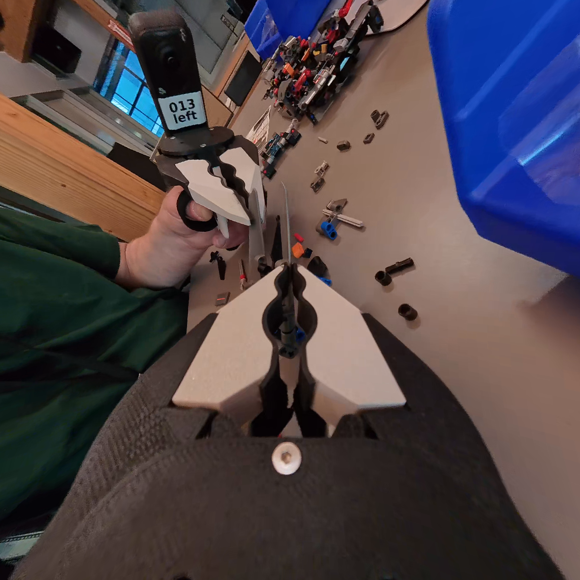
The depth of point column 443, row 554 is 38 mm.
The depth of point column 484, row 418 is 98 mm.
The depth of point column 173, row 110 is 231 mm.
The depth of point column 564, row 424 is 83 mm.
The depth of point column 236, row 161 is 214 mm.
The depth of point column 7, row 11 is 3229 mm.
